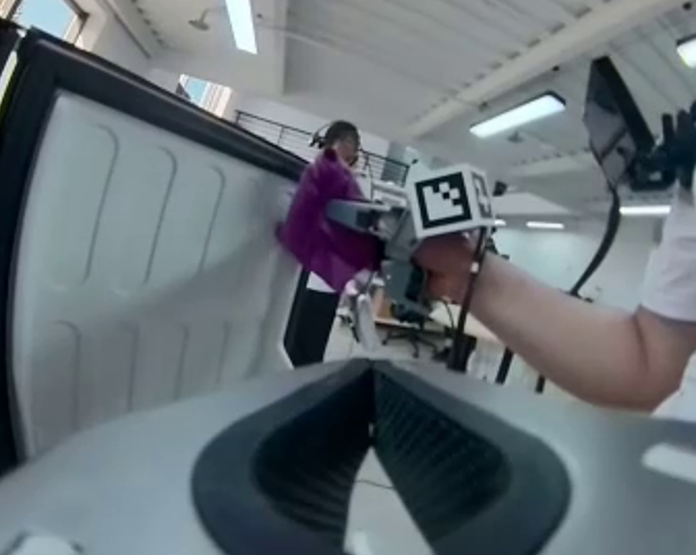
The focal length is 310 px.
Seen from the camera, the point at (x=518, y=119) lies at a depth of 7.1 ft.
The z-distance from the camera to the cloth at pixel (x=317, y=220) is 1.2 ft.
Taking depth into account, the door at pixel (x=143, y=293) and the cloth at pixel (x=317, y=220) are 0.7 ft apart.
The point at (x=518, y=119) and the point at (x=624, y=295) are 13.6 ft apart.
